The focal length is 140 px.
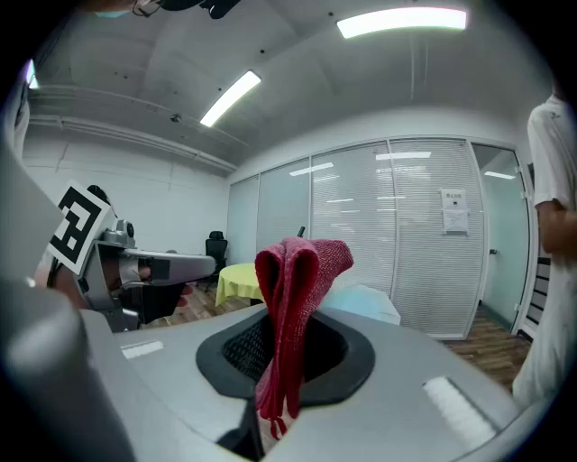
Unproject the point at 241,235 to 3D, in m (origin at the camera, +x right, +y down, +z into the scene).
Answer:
(-1.055, 0.062, 2.919)

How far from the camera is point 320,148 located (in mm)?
1945

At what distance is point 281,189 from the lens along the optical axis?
232.0 cm

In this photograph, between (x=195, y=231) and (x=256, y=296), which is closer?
(x=256, y=296)

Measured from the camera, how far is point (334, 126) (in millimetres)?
1814

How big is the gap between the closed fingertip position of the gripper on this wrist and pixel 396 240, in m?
1.788

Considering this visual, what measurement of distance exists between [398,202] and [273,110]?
9.651 feet

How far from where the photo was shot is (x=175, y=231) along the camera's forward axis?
8.174 ft

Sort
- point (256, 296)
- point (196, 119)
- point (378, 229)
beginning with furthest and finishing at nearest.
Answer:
point (196, 119)
point (378, 229)
point (256, 296)

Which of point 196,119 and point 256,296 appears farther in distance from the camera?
point 196,119

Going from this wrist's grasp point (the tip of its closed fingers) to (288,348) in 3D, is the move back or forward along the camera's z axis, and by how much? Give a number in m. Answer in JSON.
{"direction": "back", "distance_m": 0.032}

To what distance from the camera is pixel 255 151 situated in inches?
111.06

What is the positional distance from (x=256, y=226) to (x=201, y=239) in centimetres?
152.1

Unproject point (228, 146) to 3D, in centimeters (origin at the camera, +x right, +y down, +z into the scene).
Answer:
(-164.3, -233.6, 318.2)

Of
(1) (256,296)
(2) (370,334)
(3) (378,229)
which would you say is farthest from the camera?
(3) (378,229)

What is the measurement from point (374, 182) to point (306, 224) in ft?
3.576

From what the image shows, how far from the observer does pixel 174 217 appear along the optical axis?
2474 millimetres

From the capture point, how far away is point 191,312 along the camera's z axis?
171.0 cm

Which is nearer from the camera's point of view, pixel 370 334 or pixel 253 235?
pixel 370 334

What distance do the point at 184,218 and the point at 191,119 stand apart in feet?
7.320

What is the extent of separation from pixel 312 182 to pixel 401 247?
4.924ft

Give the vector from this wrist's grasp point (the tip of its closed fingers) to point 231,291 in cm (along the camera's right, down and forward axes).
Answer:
(-58.3, 55.8, 116.6)

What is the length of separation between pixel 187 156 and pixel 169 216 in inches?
54.66

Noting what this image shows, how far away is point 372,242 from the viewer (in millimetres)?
1517

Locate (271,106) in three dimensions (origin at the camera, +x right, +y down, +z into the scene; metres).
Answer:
(-0.356, -2.618, 2.242)

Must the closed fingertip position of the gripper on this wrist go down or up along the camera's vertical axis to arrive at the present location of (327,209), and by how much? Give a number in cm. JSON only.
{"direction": "up", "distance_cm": 36.9}

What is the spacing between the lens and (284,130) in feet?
7.813
